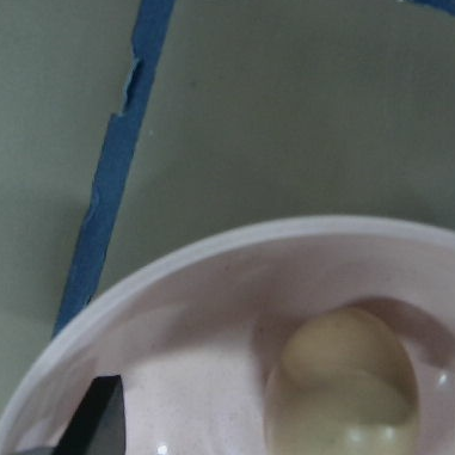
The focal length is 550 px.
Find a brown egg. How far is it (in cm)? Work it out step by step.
Location: (342, 391)
Opposite edges: (266, 391), (416, 391)
Size in the image = 416 − 266 = 150 px
Real size ≈ 4.1 cm
Depth = focal length × real size / size in the image = 550 × 4.1 / 150 = 15.0 cm
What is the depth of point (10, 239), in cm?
17.7
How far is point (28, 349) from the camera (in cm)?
18.1
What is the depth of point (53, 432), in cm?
17.2
